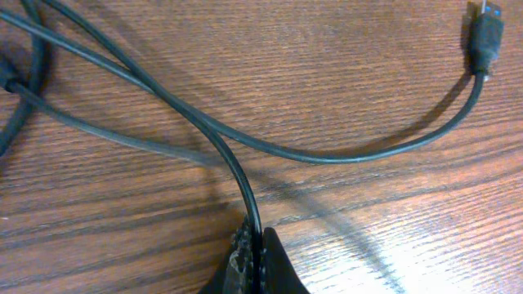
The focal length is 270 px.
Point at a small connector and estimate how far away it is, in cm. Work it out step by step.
Location: (487, 24)
Endpoints: (470, 35), (500, 40)
Size in the image = sqrt((500 - 470)^2 + (40 - 35)^2) = 30 px
Real size ≈ 1.7 cm
Distance = focal length * real size / size in the image = 270 * 1.7 / 30 = 15.3 cm
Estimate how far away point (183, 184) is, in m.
0.10
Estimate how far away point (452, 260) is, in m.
0.12
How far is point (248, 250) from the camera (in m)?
0.07
